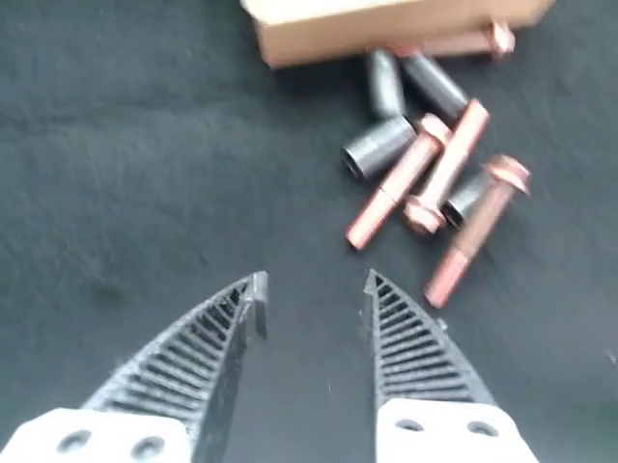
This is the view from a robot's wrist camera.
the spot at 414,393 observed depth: 85 mm.
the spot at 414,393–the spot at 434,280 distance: 136 mm.
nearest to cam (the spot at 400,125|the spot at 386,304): The spot at 386,304.
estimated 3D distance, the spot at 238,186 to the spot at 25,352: 126 mm.
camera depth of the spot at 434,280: 214 mm.
